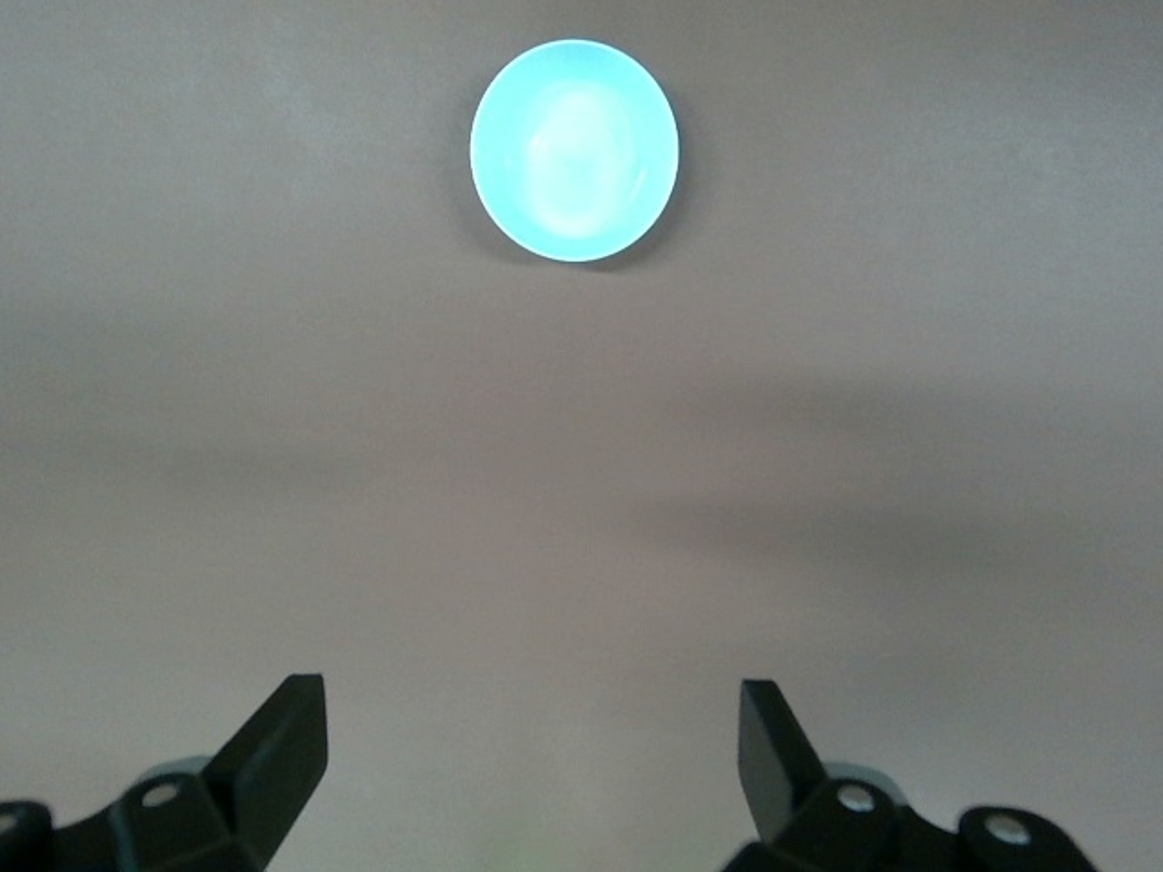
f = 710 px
The blue bowl is approximately 124 mm in width.
